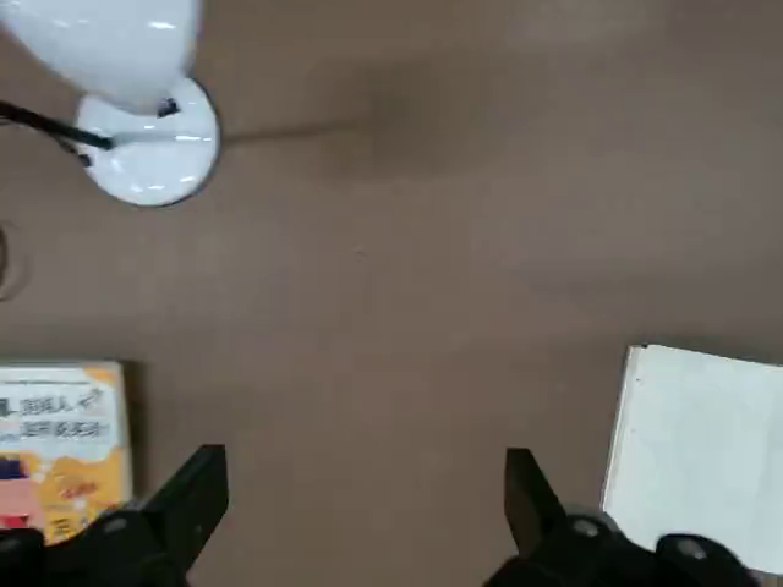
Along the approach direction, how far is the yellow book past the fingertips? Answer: around 29.2 centimetres
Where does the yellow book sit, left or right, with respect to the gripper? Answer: left
